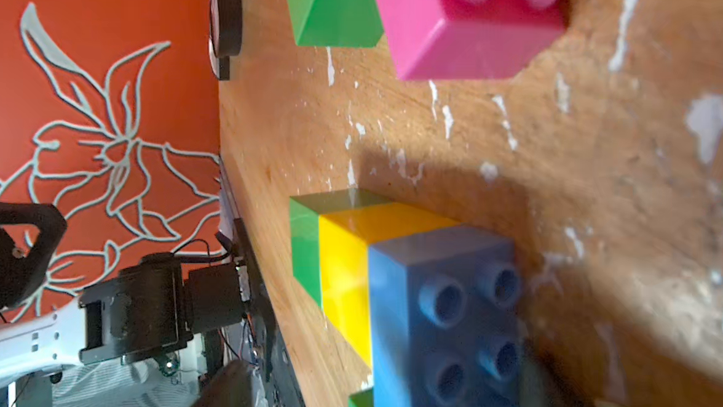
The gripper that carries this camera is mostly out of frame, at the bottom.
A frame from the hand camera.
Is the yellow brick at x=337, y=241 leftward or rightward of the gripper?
Left

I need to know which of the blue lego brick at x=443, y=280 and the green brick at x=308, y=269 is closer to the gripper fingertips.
The blue lego brick

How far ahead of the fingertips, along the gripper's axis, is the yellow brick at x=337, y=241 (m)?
About 0.033 m

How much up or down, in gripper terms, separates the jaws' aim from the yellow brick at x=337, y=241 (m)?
0.012 m up

